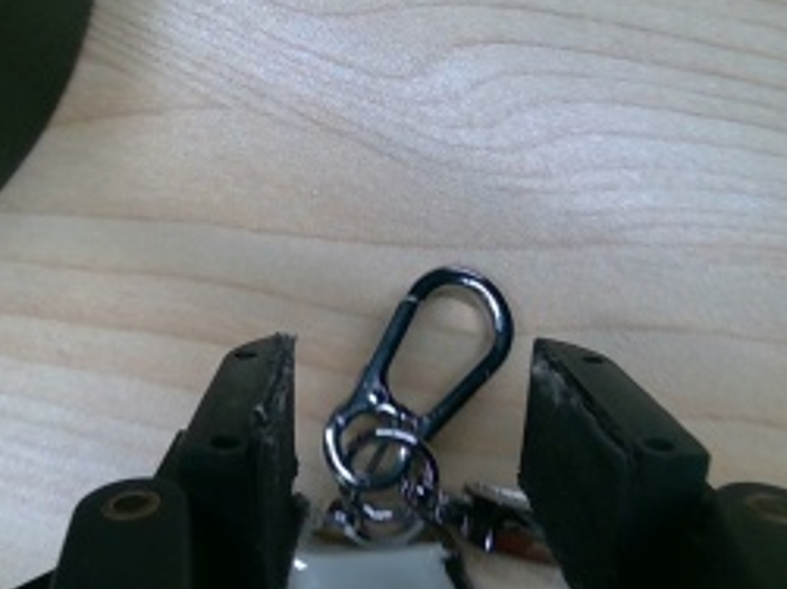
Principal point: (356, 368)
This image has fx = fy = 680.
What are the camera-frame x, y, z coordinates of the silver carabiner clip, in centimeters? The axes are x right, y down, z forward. (0.3, 0.7, 12.7)
